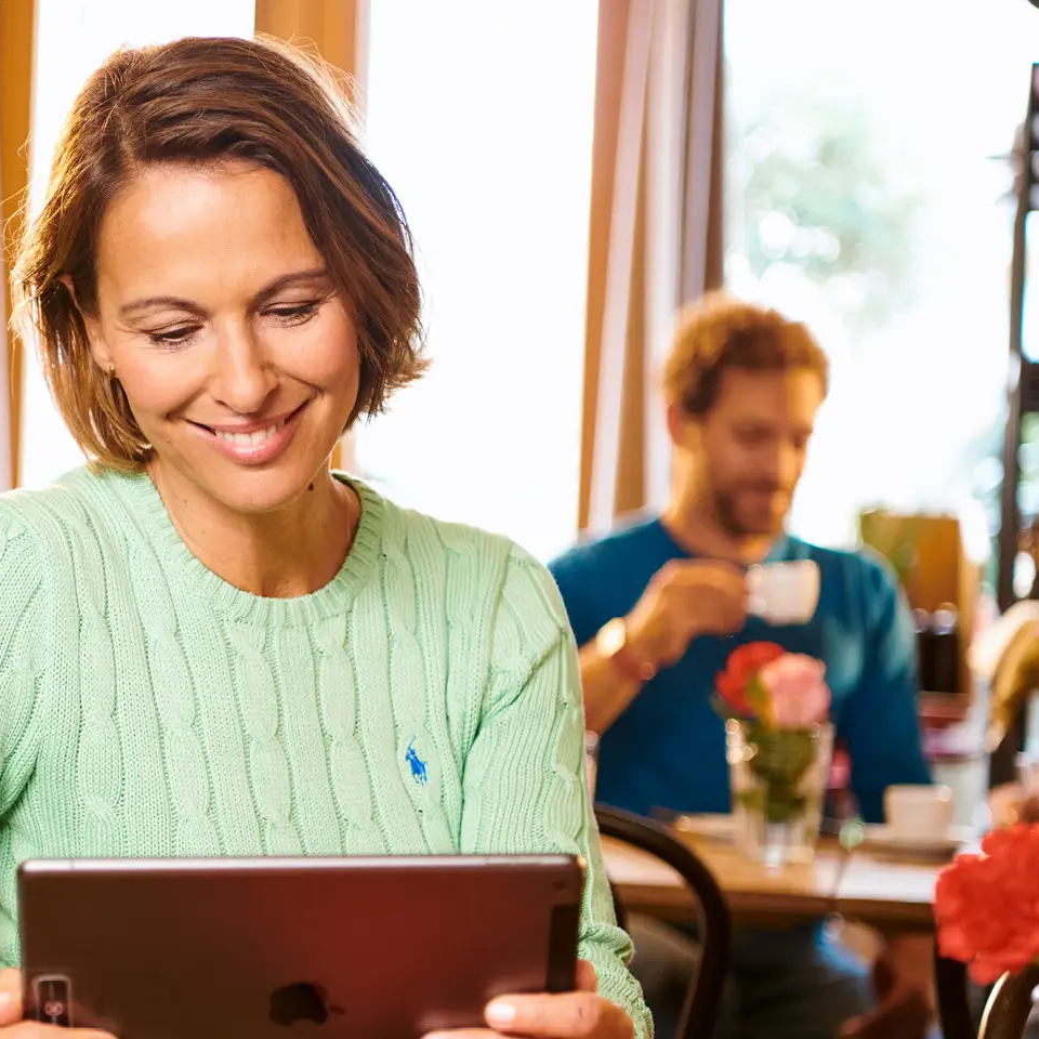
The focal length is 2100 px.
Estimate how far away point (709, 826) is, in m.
2.430
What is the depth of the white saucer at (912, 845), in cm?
230.9
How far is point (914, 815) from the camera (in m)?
2.355
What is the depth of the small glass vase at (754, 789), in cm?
227.5
